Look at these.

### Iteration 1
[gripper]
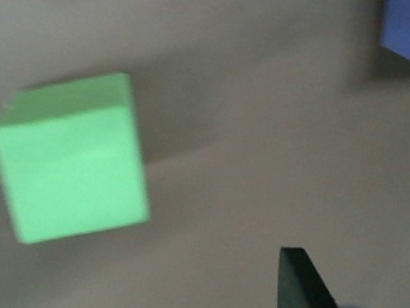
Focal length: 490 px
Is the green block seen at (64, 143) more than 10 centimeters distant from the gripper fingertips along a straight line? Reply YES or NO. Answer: NO

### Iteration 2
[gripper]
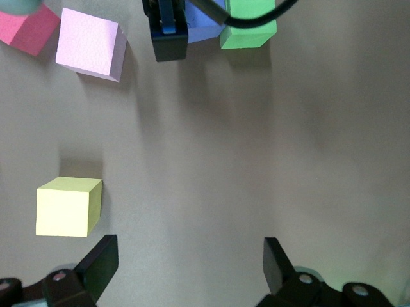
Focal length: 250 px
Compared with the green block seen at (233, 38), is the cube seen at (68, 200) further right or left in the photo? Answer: left
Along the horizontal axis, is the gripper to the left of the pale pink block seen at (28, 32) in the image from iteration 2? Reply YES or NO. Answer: NO
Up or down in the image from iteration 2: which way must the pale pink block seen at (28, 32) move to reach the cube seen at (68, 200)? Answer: down
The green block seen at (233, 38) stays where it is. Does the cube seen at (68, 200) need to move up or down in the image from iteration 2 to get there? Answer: up
